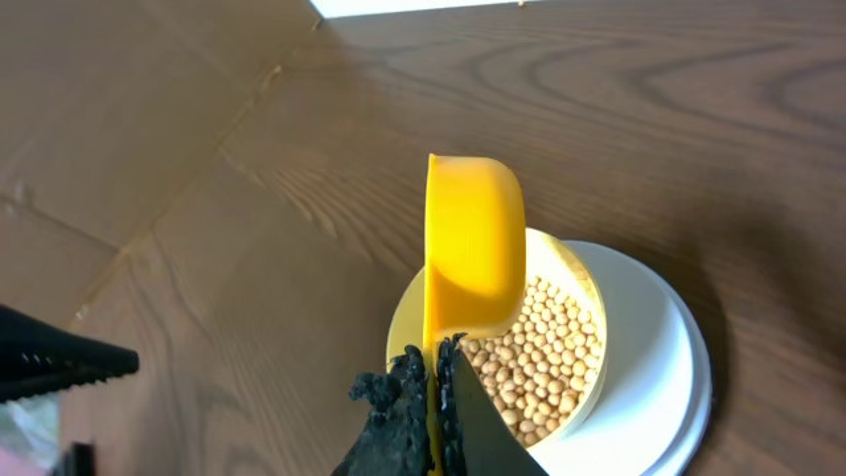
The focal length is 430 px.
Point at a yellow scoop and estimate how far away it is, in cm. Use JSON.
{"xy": [473, 278], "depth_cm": 10.4}
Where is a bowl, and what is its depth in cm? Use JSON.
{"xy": [553, 263], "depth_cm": 22.4}
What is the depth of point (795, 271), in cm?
22.4
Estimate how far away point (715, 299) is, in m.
0.237
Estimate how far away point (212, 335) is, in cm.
50.1
